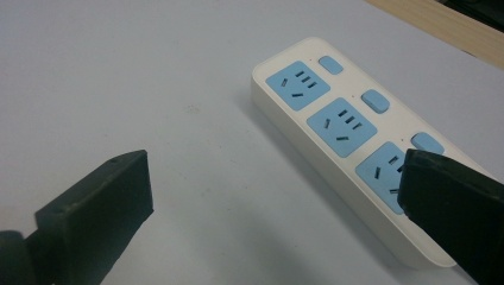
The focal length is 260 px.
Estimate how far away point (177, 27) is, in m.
0.25
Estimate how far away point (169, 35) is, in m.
0.24
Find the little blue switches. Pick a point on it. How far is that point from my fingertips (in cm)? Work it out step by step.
Where the fingertips would meet: at (272, 157), depth ≈ 11.2 cm
Little blue switches: at (376, 101), depth ≈ 17.0 cm
Forward = object depth - fingertip depth = 17.0 - 11.2 = 5.8 cm
Right of the fingertips ≈ 7.3 cm
Down from the fingertips ≈ -3.3 cm
Total distance = sqrt(forward^2 + right^2 + down^2) = sqrt(5.8^2 + 7.3^2 + (-3.3)^2) = 9.9 cm
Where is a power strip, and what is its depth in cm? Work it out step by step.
Location: (332, 125)
Opposite edges: (335, 190), (403, 106)
Span in pixels = sqrt((403 - 335)^2 + (190 - 106)^2) = 108 px
Physical span ≈ 7.3 cm
Distance = focal length * physical span / span in pixels = 260 * 7.3 / 108 = 17.6 cm
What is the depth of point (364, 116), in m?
0.17
